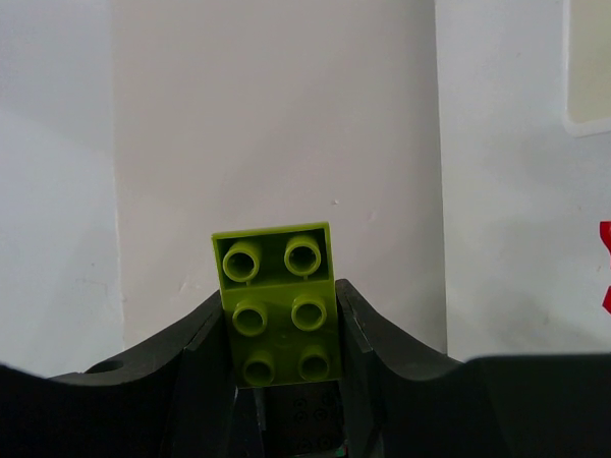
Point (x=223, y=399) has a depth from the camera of 10.2 centimeters.
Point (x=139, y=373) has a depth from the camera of 6.6 centimeters.
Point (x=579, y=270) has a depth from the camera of 29.1 centimeters.
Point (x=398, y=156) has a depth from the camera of 68.9 centimeters.
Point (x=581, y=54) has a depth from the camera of 19.5 centimeters.
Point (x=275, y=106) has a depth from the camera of 68.7 centimeters.
